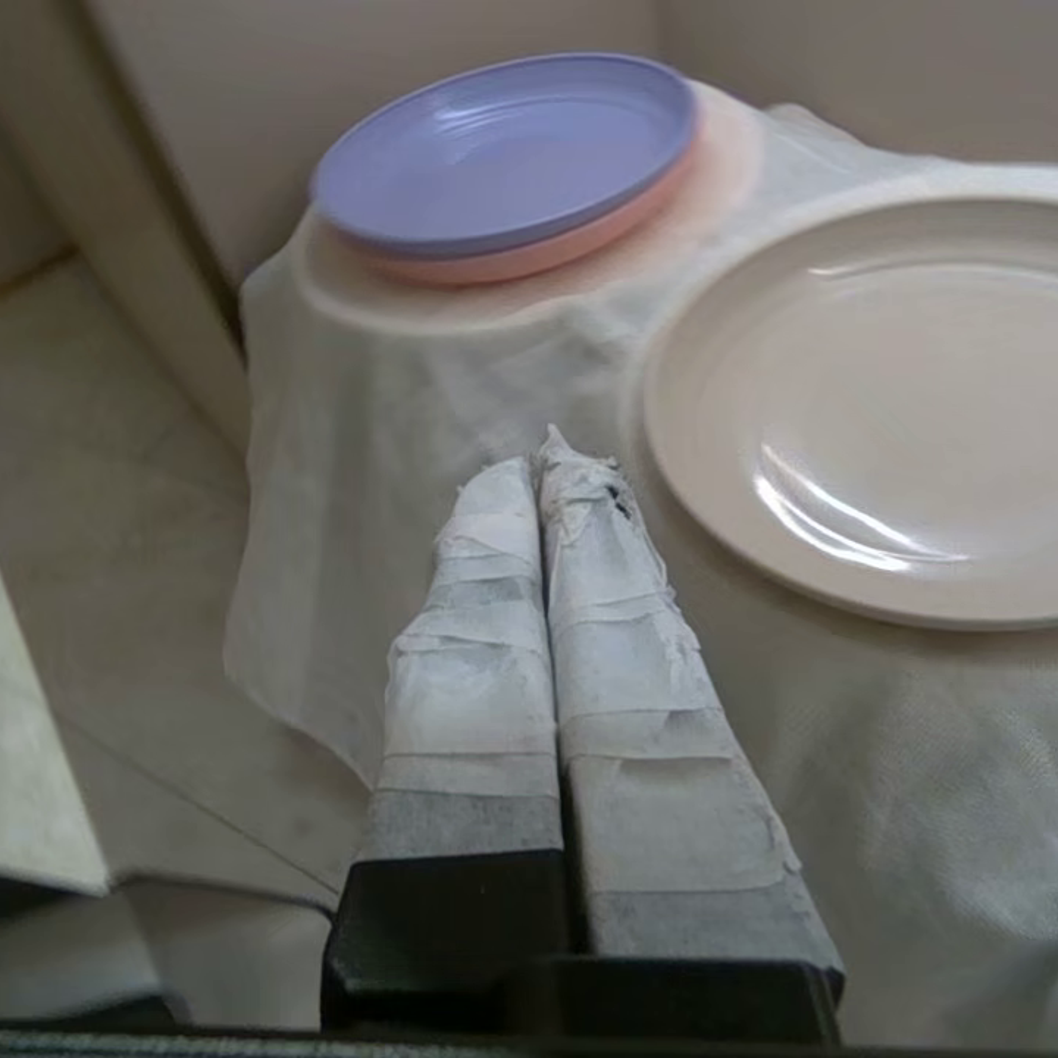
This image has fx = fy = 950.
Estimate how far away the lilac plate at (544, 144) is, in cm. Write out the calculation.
Actual size ≈ 19.9 cm
Opposite edges: (320, 209), (695, 101)
Size in the image = √((695 − 320)² + (209 − 101)²) = 390 px
Distance from the camera = focal length × actual size ÷ size in the image = 950 × 19.9 ÷ 390 = 48.5 cm
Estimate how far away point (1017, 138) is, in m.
0.49
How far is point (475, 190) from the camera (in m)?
0.51
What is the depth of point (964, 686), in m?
0.26
